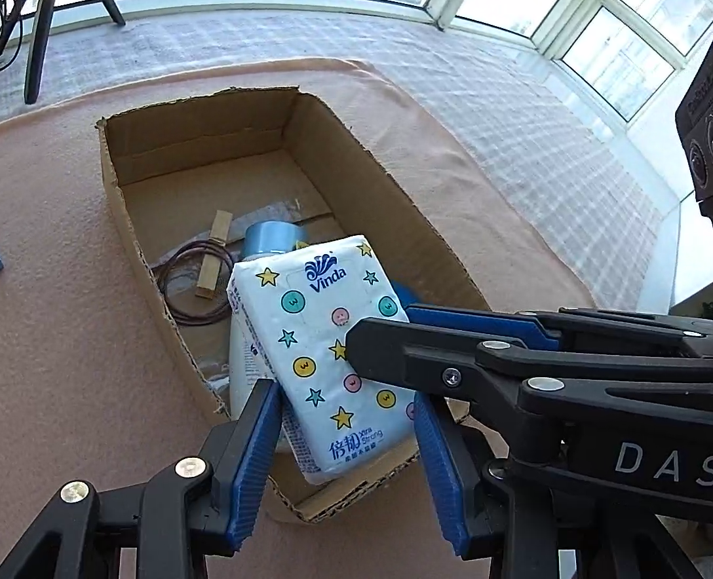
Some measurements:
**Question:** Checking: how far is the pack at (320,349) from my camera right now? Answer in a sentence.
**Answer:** I'd say 12.2cm.

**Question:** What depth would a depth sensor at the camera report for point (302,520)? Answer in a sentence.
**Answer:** Point (302,520) sits about 13.9cm away.

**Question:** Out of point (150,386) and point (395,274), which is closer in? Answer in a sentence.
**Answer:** Point (150,386) sits closer.

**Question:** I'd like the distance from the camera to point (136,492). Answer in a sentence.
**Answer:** Point (136,492) sits about 7.0cm away.

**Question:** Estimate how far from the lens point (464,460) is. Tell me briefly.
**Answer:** Approximately 8.1cm.

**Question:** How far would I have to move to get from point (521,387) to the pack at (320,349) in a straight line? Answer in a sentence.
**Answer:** The distance is about 6.8cm.

